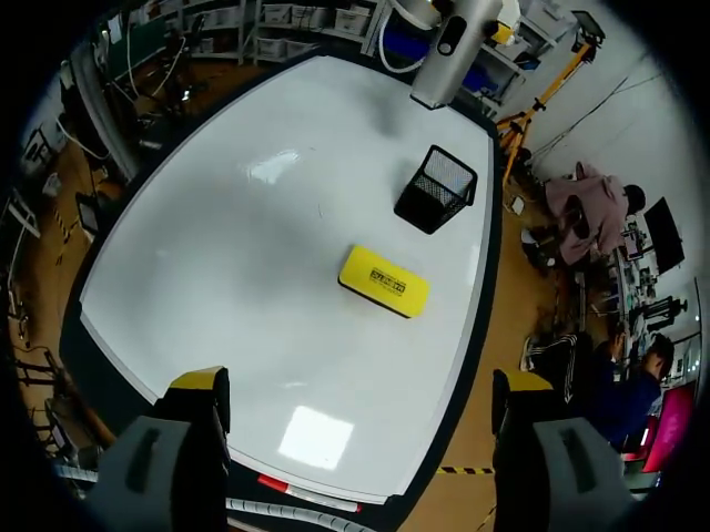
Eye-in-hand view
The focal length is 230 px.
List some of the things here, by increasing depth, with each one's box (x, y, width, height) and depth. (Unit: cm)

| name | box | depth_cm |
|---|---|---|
| black mesh pen holder | [394, 145, 83, 90] | 25.1 |
| yellow whiteboard eraser | [338, 246, 91, 72] | 27.2 |

